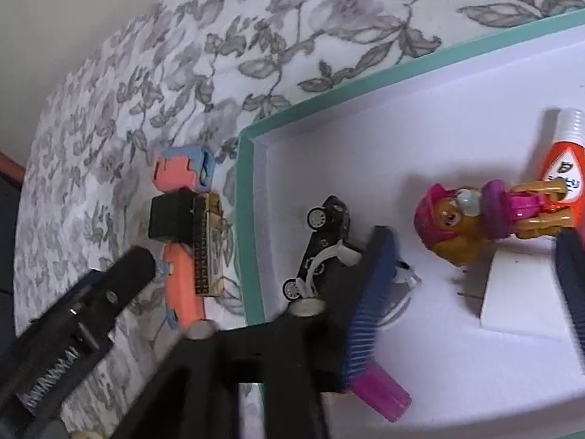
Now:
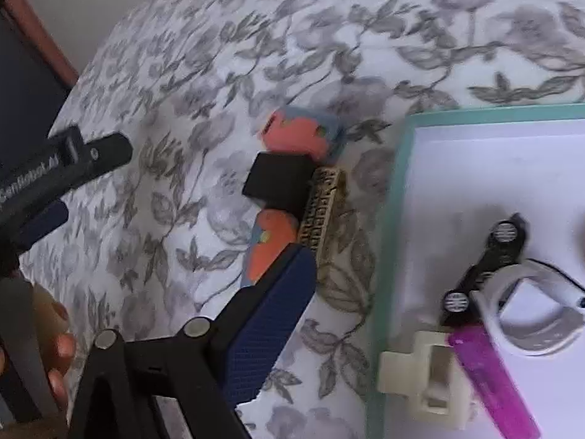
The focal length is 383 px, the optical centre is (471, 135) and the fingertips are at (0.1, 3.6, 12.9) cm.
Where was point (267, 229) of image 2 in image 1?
[172, 261]
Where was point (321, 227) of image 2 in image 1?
[205, 248]
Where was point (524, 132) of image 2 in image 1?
[343, 113]
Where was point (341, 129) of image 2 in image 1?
[206, 156]
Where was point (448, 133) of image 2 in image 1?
[280, 134]
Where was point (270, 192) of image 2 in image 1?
[165, 230]
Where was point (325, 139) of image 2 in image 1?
[195, 169]
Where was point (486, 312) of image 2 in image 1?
[304, 297]
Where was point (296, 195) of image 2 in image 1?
[182, 226]
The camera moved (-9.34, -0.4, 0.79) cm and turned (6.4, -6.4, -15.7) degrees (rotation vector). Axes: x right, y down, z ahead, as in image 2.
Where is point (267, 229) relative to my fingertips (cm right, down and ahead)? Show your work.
Match in image 1: (172, 261)
Lens distortion: too large to triangulate
Depth by eye: about 22.9 cm
Right of the camera: about -13.9 cm
Down from the camera: about 6.4 cm
From the fingertips = (right, down, depth) - fingertips = (-13.9, 6.4, 22.9) - (0.1, 3.6, 12.9) = (-14.0, 2.8, 10.0) cm
Would the fingertips close on that exact spot? no
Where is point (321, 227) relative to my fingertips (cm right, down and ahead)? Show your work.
Match in image 1: (205, 248)
Lens distortion: too large to triangulate
Depth by eye: about 23.3 cm
Right of the camera: about -9.9 cm
Down from the camera: about 6.1 cm
From the fingertips = (right, down, depth) - fingertips = (-9.9, 6.1, 23.3) - (0.1, 3.6, 12.9) = (-10.0, 2.5, 10.4) cm
Would the fingertips close on that exact spot? no
